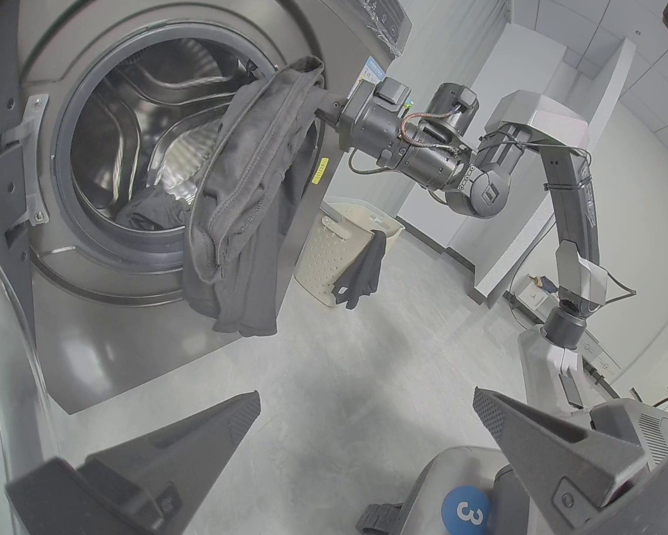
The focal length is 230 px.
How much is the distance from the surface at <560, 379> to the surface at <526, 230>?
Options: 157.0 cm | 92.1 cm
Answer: 157.0 cm
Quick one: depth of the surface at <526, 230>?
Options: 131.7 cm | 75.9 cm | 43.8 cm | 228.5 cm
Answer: 131.7 cm
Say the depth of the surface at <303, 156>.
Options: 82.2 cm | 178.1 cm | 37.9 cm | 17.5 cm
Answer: 37.9 cm
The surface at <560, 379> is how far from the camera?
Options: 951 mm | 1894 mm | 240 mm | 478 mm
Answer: 240 mm
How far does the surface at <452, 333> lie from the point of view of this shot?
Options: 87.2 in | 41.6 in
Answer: 41.6 in
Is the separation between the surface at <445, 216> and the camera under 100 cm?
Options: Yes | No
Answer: No
